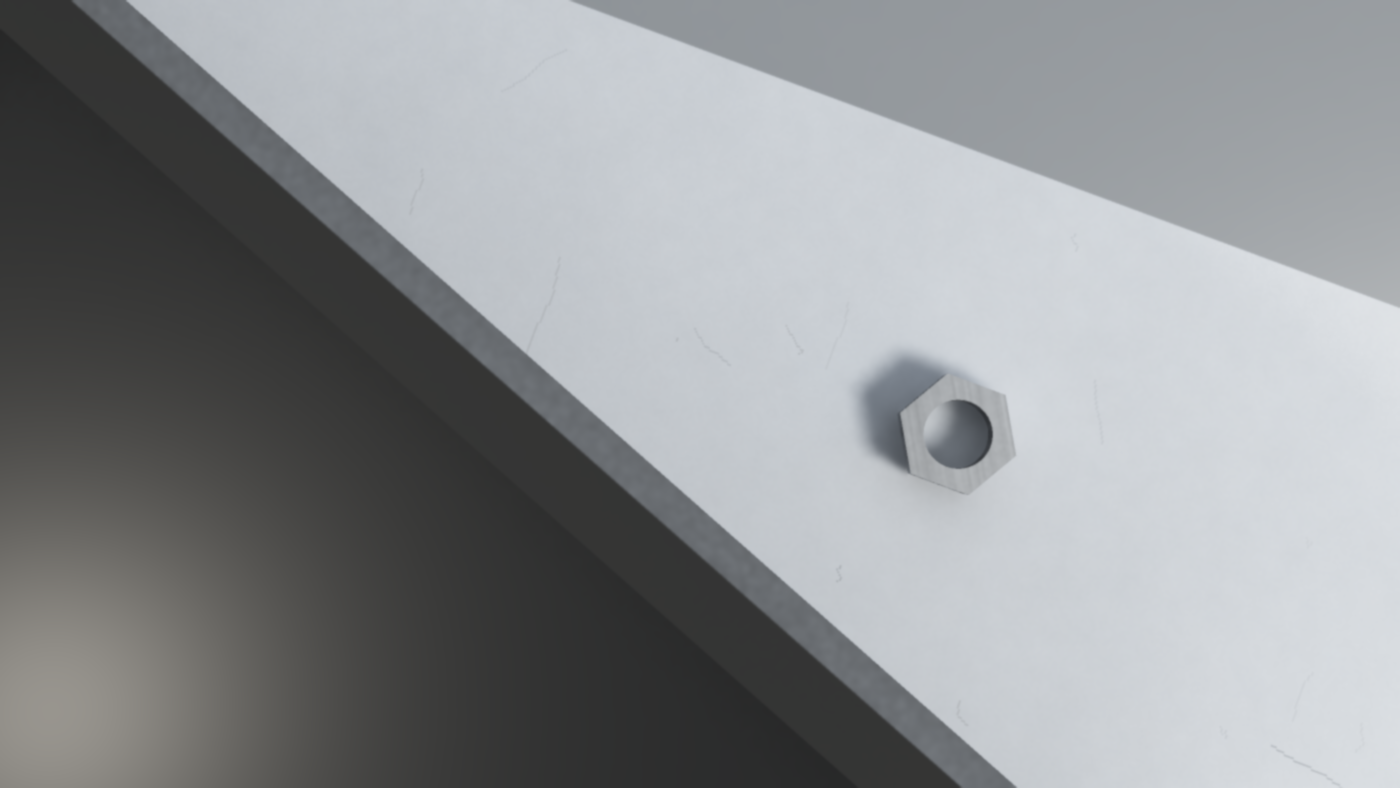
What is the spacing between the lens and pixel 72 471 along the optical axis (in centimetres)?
45.3

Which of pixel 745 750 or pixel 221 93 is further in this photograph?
pixel 745 750

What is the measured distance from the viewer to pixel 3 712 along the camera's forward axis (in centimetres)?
45.3

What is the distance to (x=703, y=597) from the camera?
0.935ft

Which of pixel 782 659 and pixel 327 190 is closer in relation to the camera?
pixel 782 659

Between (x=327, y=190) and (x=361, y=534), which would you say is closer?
(x=327, y=190)

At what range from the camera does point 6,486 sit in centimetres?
45.4

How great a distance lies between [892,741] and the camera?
28.5cm

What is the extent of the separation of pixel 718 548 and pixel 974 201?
0.405ft

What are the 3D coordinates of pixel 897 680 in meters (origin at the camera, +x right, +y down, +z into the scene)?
(0.030, 0.044, 0.454)

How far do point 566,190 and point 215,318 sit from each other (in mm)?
57

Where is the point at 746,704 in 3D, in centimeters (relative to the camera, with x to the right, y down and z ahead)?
(0.7, 4.7, 45.2)

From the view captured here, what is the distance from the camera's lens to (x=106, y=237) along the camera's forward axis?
454 mm

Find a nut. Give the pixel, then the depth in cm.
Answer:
(994, 421), 44.6 cm

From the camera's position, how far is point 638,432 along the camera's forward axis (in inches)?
17.94

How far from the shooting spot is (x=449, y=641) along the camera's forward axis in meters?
0.452

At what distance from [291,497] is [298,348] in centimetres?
2.3

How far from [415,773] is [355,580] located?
3.1cm
